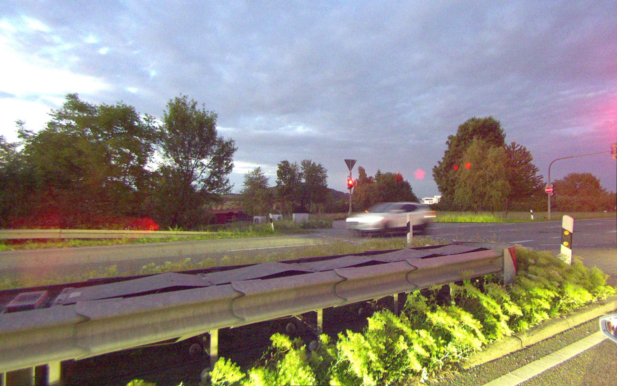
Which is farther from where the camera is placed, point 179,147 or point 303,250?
point 179,147

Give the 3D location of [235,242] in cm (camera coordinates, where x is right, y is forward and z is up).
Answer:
(-303, 1268, -181)

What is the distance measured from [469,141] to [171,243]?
124 feet

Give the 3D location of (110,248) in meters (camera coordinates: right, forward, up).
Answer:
(-7.05, 11.14, -1.79)

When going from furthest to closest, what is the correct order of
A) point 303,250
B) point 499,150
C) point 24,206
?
point 499,150, point 24,206, point 303,250

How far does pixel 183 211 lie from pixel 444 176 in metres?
33.8

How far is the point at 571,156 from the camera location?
98.9 feet

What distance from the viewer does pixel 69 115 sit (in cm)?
1588

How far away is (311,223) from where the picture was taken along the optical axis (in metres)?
20.0

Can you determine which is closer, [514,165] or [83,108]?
[83,108]

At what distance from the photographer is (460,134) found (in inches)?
1558

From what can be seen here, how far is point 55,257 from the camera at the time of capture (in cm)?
912

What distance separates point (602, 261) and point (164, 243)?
1381cm

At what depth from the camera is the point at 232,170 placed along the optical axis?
18.4 metres

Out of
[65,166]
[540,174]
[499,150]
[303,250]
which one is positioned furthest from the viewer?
[540,174]

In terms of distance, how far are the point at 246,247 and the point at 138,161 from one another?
9.26 m

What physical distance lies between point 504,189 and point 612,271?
30012 mm

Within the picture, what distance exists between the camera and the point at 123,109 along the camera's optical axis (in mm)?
13977

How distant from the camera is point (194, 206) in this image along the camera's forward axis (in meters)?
17.3

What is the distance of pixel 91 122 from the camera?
14.2 m

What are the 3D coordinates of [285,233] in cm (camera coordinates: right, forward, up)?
(-129, 1605, -187)

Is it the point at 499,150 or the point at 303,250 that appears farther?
the point at 499,150

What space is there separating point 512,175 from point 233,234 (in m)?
35.0
